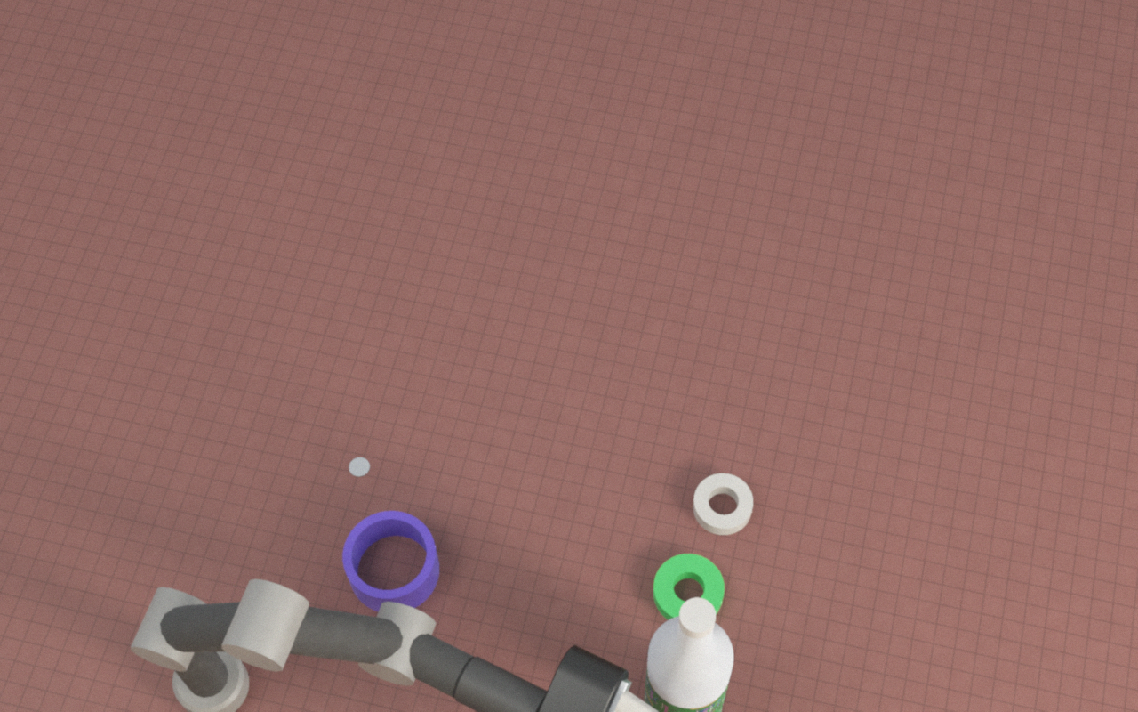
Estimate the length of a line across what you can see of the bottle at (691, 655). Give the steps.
Physical size ≈ 7.4 cm
Opposite edges: (648, 652), (733, 659)
Apparent size = √((733 − 648)² + (659 − 652)²) = 85 px
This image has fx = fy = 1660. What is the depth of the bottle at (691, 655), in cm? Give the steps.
Distance = focal length × physical size / apparent size = 1660 × 7.4 / 85 = 144.5 cm
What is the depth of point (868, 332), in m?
1.835
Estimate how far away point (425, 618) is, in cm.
149.8
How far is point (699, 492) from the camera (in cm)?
173.1
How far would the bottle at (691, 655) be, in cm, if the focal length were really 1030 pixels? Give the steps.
Distance = focal length × physical size / apparent size = 1030 × 7.4 / 85 = 89.7 cm
